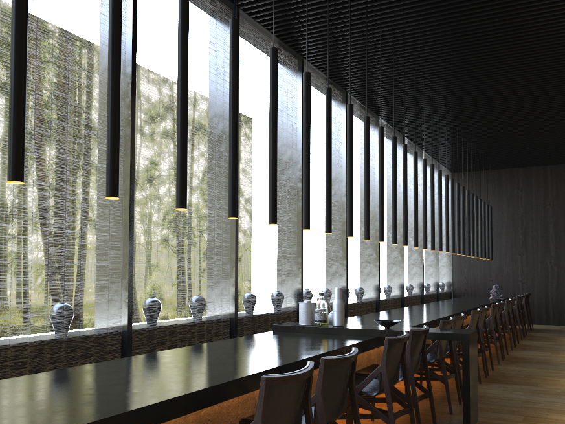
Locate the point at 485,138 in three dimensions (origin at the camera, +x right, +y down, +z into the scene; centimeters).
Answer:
(407, -146, 1149)

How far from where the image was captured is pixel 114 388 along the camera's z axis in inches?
103

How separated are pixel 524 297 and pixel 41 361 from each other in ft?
32.7

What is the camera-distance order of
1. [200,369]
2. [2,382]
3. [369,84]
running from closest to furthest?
1. [2,382]
2. [200,369]
3. [369,84]

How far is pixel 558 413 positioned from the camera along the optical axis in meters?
4.94

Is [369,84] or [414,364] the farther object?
[369,84]

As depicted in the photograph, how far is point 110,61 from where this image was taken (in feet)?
9.00

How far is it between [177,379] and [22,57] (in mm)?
1607

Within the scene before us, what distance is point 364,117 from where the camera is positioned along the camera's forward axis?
5.90 m

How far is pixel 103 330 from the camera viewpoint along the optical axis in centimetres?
421

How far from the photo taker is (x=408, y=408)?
3.92 metres

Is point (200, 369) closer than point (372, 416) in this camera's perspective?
Yes

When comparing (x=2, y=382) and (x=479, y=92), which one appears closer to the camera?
(x=2, y=382)

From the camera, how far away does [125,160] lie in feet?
14.8

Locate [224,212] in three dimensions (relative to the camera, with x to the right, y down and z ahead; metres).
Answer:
(-0.57, 0.00, 5.71)

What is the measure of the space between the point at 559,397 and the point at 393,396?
261cm

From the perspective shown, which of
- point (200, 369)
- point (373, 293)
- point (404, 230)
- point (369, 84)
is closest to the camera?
point (200, 369)

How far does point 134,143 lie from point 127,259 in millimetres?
905

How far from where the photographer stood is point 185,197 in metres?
3.14

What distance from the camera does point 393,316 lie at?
7.07m

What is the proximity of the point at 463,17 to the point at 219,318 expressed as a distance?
4.02 metres

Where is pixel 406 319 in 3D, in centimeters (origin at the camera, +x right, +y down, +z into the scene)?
(147, 127, 666)

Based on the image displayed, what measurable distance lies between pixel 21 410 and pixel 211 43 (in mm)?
4226
